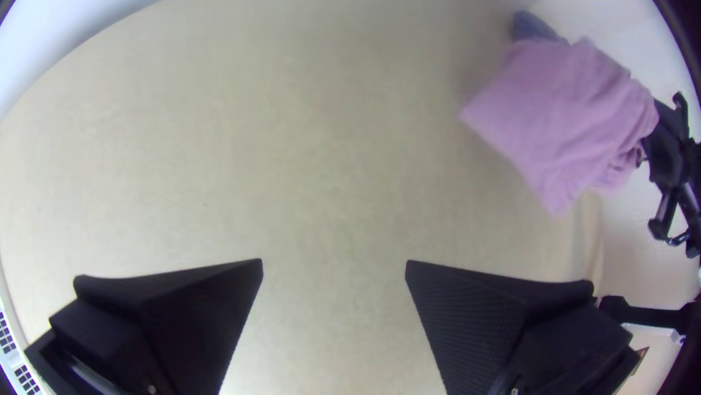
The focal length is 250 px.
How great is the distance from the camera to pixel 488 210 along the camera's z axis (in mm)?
244

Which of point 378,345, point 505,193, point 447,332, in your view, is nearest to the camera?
point 447,332

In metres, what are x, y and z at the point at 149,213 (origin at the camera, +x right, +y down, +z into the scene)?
(-0.149, 0.009, 0.165)

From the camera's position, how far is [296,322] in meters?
0.189

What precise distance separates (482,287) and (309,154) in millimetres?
166

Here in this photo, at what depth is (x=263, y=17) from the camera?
0.195 m

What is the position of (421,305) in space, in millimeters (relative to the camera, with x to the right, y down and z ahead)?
(37, 42, 93)

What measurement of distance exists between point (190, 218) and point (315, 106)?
0.450ft

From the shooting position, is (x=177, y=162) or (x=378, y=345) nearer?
(x=177, y=162)

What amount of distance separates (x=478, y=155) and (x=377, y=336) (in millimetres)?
217

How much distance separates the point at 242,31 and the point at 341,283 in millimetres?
248

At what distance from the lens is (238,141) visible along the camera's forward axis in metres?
0.186

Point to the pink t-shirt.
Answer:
(558, 118)

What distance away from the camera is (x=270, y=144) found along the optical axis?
0.631 ft

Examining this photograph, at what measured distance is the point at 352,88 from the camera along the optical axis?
8.34 inches

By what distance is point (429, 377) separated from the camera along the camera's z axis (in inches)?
8.57

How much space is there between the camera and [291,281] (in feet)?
0.625
